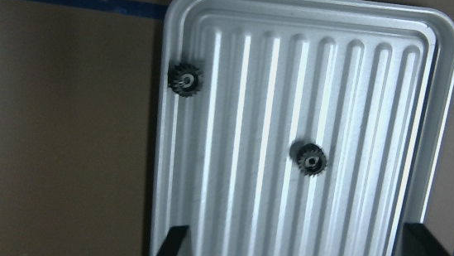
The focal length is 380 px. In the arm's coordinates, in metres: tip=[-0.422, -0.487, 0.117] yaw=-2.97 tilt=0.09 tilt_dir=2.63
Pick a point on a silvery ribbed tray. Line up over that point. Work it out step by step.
Silvery ribbed tray: pixel (210, 11)
Spot straight below the gripper: (270, 147)
Offset right in the picture ≈ -0.039 m
Offset up in the picture ≈ 0.099 m
Picture right, in the arm's axes = (cos(yaw), sin(yaw)) = (cos(-2.97), sin(-2.97)) = (-0.985, -0.171)
Picture up, in the arm's axes = (-sin(yaw), cos(yaw)) = (0.171, -0.985)
Move = offset right · picture right + offset up · picture up = -0.039 · (-0.985, -0.171) + 0.099 · (0.171, -0.985) = (0.055, -0.091) m
Goal = tip + move = (-0.422, -0.487) + (0.055, -0.091) = (-0.367, -0.578) m
Distance to move = √(0.055² + (-0.091)²) = 0.106 m
Lined up before the move (within 0.02 m)? 0.106 ≥ 0.02, so no
